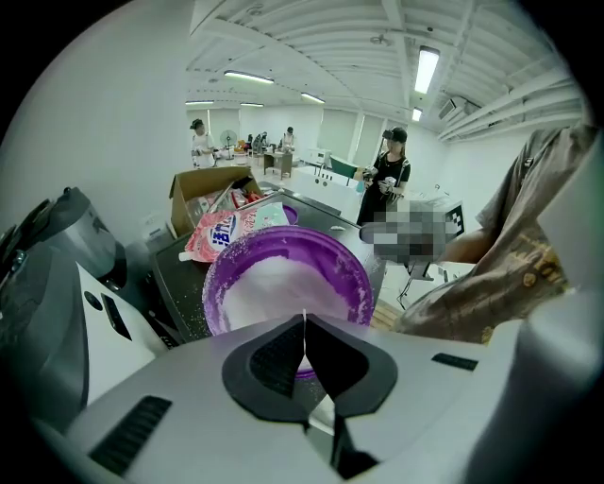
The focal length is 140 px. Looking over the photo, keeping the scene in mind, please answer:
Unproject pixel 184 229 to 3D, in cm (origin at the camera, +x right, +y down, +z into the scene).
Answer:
(-61.7, -7.9, 62.7)

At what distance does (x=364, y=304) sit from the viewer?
0.443 feet

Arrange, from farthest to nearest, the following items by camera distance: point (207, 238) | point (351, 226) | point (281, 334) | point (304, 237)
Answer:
point (351, 226), point (207, 238), point (304, 237), point (281, 334)

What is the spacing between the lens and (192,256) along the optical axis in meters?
0.30

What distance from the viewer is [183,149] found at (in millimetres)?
788

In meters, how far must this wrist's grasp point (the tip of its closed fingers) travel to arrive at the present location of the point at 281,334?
0.04

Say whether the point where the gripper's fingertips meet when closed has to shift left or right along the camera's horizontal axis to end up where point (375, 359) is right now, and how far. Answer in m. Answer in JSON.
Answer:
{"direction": "right", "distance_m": 0.023}

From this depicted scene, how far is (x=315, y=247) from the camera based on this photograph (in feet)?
0.65

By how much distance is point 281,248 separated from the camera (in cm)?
20.5

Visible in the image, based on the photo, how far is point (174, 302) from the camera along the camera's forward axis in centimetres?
23.1

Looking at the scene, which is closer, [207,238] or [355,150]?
[207,238]

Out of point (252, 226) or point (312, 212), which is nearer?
point (252, 226)

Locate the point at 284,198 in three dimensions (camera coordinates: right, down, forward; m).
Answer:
(-0.076, -0.205, 0.626)

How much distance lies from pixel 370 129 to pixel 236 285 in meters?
5.53

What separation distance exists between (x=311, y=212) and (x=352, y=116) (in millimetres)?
5221

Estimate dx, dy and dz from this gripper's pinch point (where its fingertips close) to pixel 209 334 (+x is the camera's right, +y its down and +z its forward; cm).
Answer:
(-17.4, 10.9, 9.4)

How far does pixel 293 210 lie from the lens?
533mm

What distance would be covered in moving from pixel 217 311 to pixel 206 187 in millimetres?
908

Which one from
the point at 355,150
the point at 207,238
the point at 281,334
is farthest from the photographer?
the point at 355,150

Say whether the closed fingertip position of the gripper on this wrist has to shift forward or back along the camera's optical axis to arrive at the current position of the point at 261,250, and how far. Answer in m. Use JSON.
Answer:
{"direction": "forward", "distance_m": 0.083}

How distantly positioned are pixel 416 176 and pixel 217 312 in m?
4.73

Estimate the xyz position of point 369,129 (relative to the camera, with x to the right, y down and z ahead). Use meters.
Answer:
(2.184, -3.693, 3.573)

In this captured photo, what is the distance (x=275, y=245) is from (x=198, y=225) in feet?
1.16

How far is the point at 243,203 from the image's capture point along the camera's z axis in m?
0.65

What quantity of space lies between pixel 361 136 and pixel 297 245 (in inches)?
210.10

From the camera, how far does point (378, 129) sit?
11.403ft
